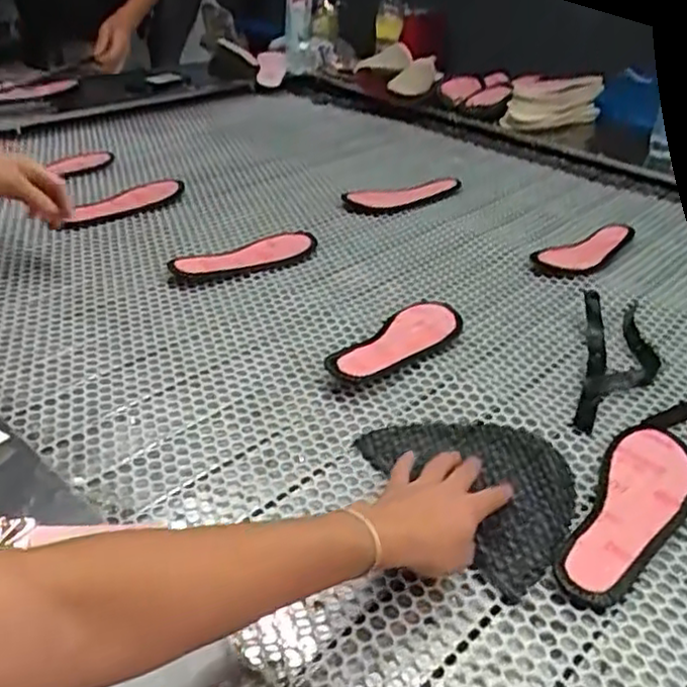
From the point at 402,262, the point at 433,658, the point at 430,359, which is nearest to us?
the point at 433,658

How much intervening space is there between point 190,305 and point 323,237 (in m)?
0.266

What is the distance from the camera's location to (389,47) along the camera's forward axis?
170.0 centimetres

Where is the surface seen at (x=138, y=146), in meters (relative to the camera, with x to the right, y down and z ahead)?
(-0.393, -0.378, 1.374)

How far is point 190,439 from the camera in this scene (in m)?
0.679

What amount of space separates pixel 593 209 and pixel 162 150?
2.665 ft

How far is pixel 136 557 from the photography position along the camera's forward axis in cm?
36.9

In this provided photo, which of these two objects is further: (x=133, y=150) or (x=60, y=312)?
(x=133, y=150)

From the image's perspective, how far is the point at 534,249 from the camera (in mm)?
1051

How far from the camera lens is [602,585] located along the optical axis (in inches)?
21.74

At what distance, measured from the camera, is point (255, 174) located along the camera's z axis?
128.4 cm

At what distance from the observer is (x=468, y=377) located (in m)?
0.782

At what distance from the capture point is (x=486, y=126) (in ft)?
4.998

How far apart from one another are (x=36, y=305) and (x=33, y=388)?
189mm

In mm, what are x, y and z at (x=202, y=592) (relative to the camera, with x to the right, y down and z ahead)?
(-76, 135, 387)

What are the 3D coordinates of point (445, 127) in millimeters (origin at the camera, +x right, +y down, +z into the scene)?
(218, -464, 1537)

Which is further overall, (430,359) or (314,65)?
(314,65)

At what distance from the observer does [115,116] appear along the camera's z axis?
1544 mm

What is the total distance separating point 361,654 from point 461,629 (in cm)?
7.8

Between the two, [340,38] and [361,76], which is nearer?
[361,76]

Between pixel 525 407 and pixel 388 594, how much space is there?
283 millimetres

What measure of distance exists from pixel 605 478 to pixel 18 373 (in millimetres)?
589

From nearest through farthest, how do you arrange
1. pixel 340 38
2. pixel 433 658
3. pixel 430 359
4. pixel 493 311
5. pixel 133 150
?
1. pixel 433 658
2. pixel 430 359
3. pixel 493 311
4. pixel 133 150
5. pixel 340 38
